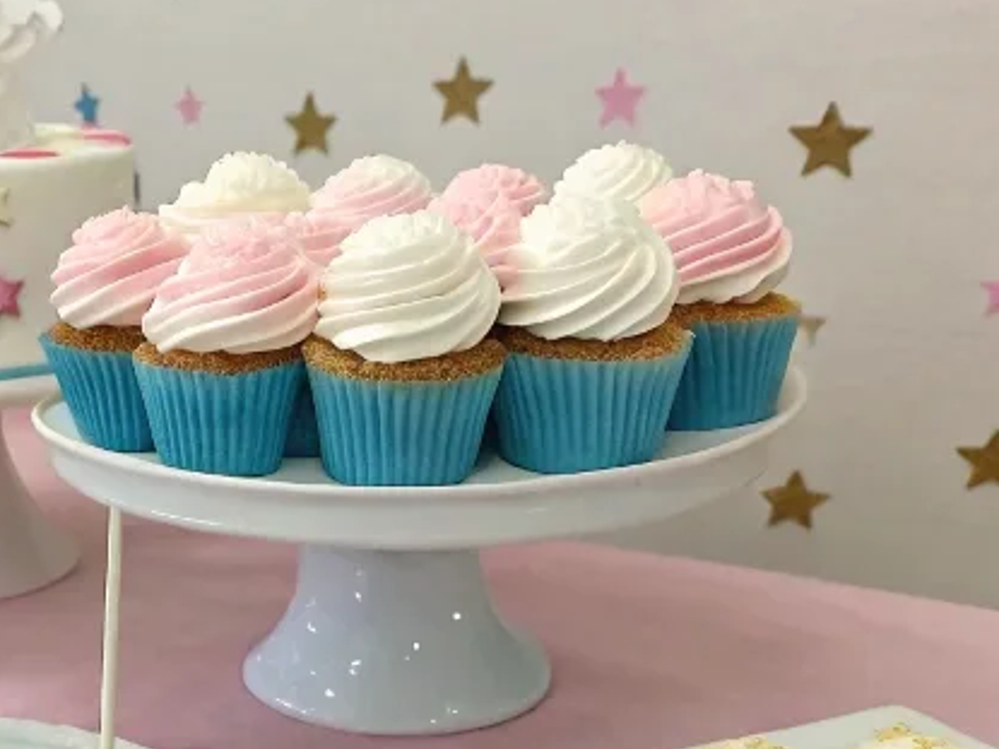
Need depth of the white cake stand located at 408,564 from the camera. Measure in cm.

89.5 cm.

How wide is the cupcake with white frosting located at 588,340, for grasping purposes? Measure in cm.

6.6 cm.

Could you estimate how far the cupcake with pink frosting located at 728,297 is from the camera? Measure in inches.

32.7 in.

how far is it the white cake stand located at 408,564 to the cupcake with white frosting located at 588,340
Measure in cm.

14.4 cm.

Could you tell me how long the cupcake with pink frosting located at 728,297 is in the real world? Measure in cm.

9.2 cm.

